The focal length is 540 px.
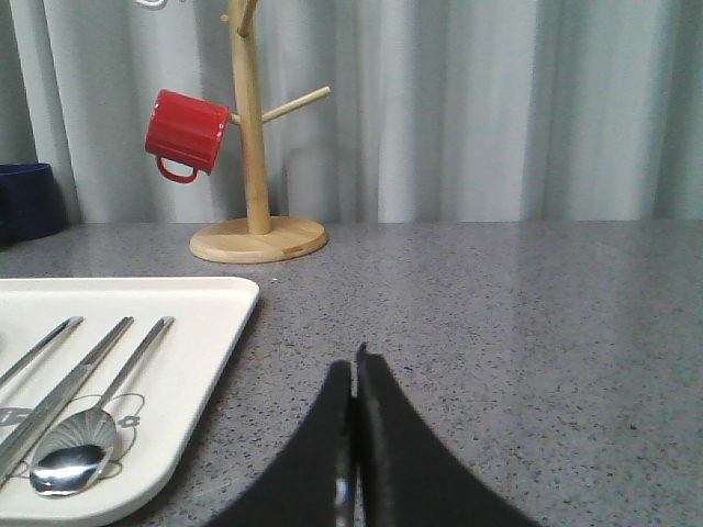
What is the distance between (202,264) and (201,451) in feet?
0.964

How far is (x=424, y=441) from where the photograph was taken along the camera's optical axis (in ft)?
0.263

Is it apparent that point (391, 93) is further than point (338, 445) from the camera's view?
Yes

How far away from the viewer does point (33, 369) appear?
13.97 inches

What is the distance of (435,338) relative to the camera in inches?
15.12

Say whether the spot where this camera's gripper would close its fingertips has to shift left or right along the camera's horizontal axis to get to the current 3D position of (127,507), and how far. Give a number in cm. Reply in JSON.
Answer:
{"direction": "left", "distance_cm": 9.5}

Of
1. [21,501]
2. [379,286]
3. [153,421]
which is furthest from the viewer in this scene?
[379,286]

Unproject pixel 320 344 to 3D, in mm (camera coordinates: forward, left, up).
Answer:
(379, 20, -65)

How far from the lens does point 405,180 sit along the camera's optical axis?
26.31 inches

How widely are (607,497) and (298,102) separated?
1.514ft

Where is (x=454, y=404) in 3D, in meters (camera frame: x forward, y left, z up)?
(0.307, -0.060, -0.087)

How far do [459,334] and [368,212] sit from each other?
0.332 meters

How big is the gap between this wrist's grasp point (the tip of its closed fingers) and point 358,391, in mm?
19

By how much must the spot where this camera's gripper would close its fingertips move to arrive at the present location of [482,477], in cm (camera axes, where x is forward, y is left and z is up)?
(13.6, -6.0, -7.3)

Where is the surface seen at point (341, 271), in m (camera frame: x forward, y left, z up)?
(0.518, 0.007, -0.020)

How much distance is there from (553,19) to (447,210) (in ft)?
0.802

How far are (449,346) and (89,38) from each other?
56.1 centimetres

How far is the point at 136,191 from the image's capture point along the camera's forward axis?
711mm

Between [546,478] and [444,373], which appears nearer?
[546,478]

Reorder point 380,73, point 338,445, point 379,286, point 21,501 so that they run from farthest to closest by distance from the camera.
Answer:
1. point 380,73
2. point 379,286
3. point 21,501
4. point 338,445

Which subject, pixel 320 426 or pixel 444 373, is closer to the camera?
pixel 320 426

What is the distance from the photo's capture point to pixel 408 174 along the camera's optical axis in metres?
0.666

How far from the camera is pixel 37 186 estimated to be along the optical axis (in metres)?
0.635

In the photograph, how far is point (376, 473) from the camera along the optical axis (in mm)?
77

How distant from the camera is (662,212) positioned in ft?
2.207

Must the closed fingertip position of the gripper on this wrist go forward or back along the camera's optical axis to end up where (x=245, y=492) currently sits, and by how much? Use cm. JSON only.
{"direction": "back", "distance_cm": 4.7}

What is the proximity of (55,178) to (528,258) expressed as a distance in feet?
1.910
